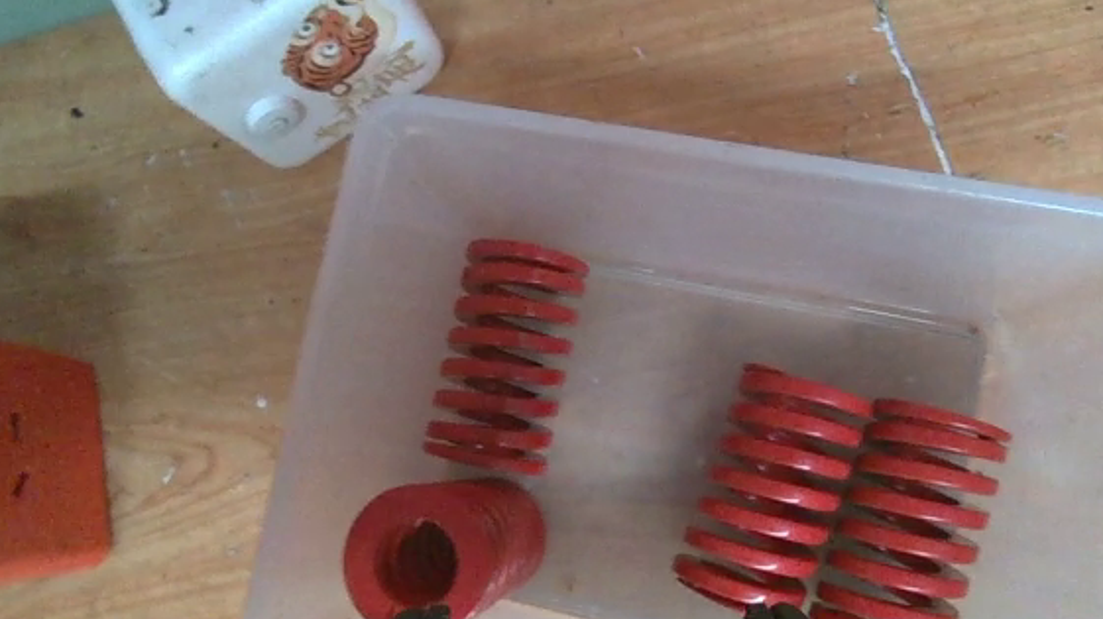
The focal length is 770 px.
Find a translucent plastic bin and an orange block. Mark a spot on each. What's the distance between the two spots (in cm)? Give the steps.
Translucent plastic bin: at (1046, 283), depth ≈ 14.5 cm
Orange block: at (4, 460), depth ≈ 18.0 cm
Difference in the image plane ≈ 22.9 cm
Depth difference = 18.0 − 14.5 = 3.5 cm
Distance = √(difference in the image plane² + depth difference²) = √(22.9² + 3.5²) = 23.2 cm
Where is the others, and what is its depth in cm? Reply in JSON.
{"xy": [506, 358], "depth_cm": 17.1}
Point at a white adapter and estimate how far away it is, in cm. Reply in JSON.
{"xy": [260, 8], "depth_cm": 15.8}
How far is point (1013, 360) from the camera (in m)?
0.185
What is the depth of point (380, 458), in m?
0.159
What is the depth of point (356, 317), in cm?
14.3
